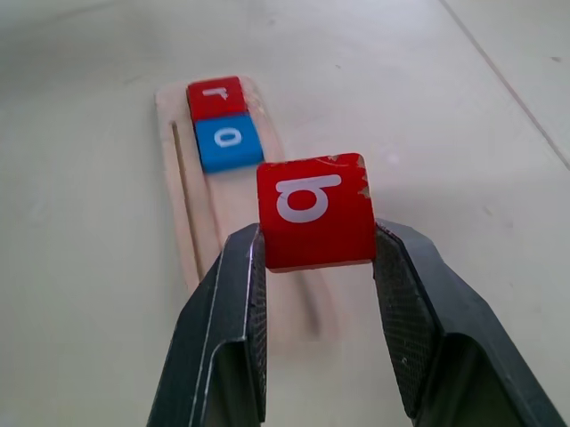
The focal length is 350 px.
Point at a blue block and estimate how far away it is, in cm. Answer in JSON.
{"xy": [228, 140], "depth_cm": 18.6}
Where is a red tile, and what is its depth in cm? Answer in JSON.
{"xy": [317, 226], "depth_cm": 9.4}
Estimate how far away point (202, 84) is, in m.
0.205
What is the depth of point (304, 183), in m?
0.098
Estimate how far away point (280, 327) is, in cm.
14.6
